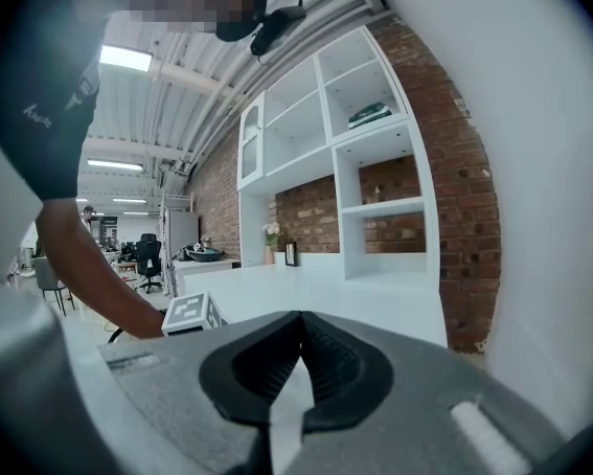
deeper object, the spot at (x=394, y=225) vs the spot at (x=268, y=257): The spot at (x=268, y=257).
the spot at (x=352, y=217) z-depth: 59.4 centimeters.
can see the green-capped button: Nope.
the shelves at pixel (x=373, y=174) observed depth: 73.1 centimeters.
